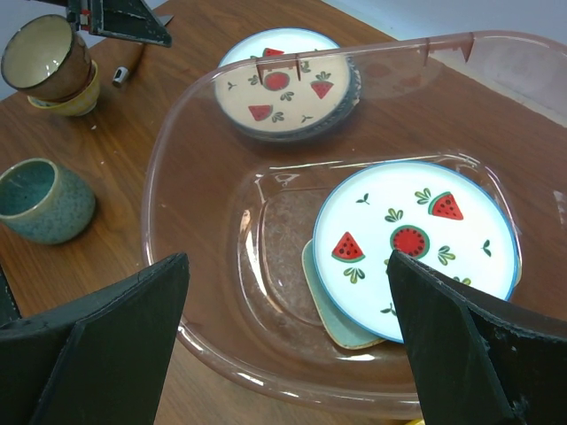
In a per-half count of items, which half's total, left or right, does the grey-teal mug add to?
Left.
Poking the white watermelon-motif plate at (418,208) so it moves toward the image's vertical centre line: right or left side?
Right.
